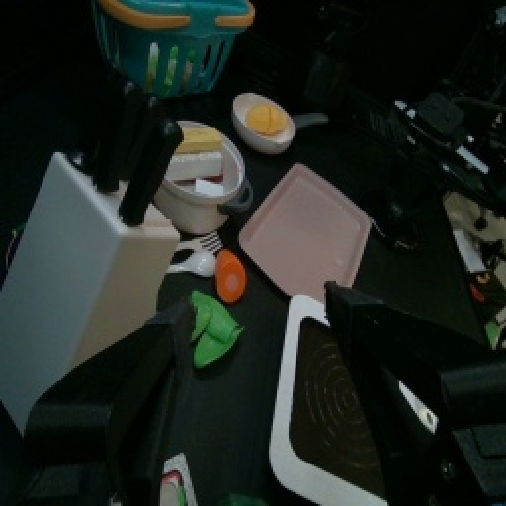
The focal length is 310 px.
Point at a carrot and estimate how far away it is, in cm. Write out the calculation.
Pixel: (230, 277)
Edges: (214, 276), (246, 276)
Span in the image = 246 − 214 = 32 px
True span ≈ 3.9 cm
Distance = focal length × true span / span in the image = 310 × 3.9 / 32 = 37.8 cm
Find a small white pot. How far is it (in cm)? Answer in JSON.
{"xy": [190, 212], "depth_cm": 39.7}
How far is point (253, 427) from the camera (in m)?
0.310
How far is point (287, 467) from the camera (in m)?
0.266
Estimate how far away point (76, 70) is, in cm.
53.9
